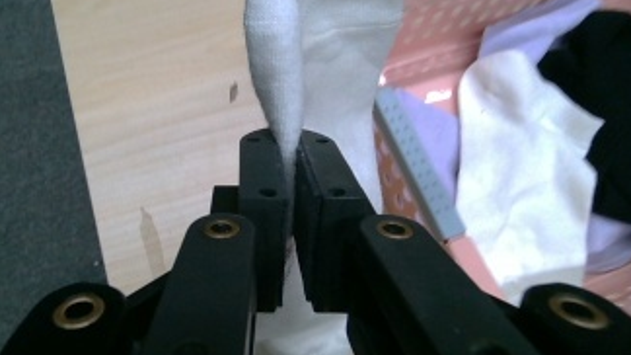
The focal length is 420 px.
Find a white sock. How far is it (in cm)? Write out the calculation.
Position in the image: (526, 170)
Endpoints: (461, 176), (595, 178)
Size in the image = √((595 − 461)² + (178 − 176)²) = 134 px
Real size ≈ 7.8 cm
Depth = focal length × real size ÷ size in the image = 420 × 7.8 ÷ 134 = 24.4 cm
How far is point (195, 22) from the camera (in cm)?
32.6
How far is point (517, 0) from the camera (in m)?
0.298
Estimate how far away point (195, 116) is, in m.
0.297
